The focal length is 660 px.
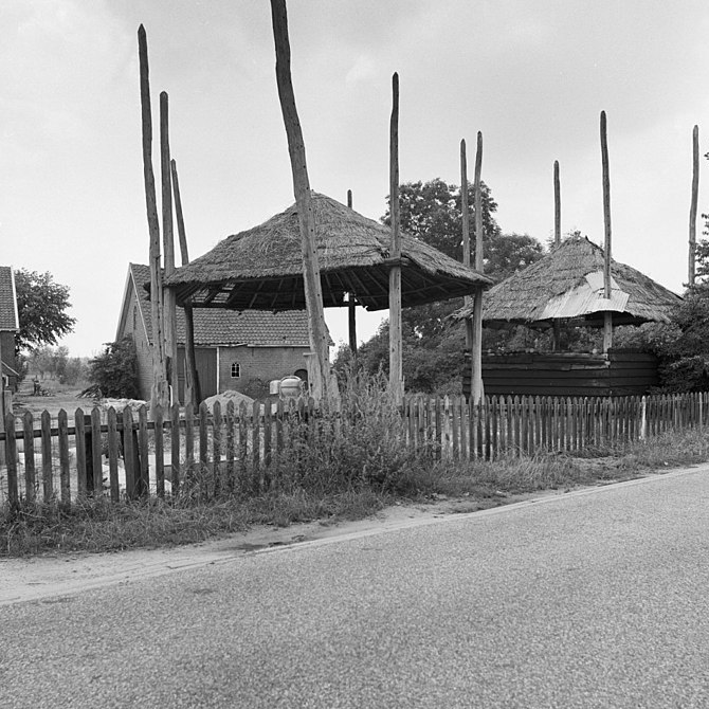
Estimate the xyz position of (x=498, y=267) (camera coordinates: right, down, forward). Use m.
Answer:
(8.81, -5.32, 40.44)

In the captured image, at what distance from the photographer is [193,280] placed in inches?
468

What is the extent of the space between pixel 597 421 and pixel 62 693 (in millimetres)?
10770

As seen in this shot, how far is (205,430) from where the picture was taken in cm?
686

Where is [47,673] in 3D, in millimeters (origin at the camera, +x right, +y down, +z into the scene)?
(-1442, 1497, 3089)

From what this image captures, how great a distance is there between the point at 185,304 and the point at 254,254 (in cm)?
265

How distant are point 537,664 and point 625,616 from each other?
924 mm

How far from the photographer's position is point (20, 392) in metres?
49.5

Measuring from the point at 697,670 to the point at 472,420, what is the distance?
677 cm

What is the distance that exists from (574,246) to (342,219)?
11531 millimetres

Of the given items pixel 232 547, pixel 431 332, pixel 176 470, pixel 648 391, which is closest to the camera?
pixel 232 547

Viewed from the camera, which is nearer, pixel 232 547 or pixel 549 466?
pixel 232 547

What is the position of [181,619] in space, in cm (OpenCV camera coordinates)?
(-99, 152, 377)

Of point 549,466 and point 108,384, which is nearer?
point 549,466

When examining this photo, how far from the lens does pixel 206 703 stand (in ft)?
9.14

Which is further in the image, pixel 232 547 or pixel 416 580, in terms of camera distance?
pixel 232 547

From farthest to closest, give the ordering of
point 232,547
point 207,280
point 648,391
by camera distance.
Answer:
1. point 648,391
2. point 207,280
3. point 232,547

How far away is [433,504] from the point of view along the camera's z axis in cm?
748

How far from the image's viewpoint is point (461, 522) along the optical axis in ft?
21.3

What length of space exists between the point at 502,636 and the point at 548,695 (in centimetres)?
64

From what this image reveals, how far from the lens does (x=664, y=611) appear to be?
12.7 feet

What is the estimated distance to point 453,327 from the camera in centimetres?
3530

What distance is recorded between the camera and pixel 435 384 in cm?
3076
